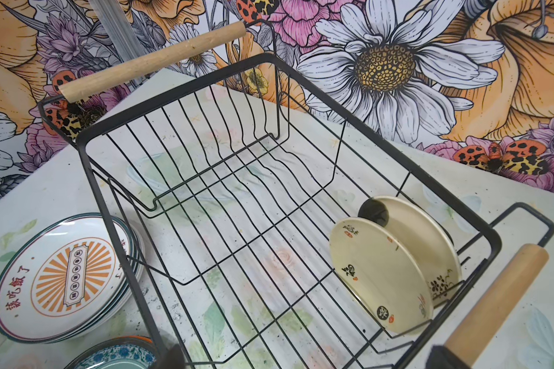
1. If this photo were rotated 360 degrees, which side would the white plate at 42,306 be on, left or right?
left
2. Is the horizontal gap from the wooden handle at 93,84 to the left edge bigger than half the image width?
no
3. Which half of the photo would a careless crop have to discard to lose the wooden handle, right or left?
left
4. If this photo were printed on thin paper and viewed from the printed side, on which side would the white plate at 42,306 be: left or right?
left
